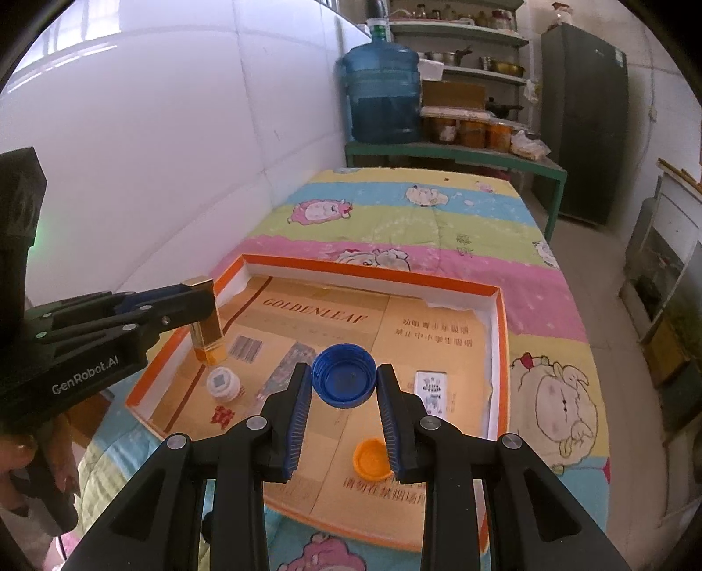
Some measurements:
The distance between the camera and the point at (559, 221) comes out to 1401 millimeters.
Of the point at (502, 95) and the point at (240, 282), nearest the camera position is the point at (240, 282).
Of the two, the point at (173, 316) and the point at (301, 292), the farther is the point at (301, 292).
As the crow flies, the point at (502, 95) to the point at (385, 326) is 2203 millimeters.
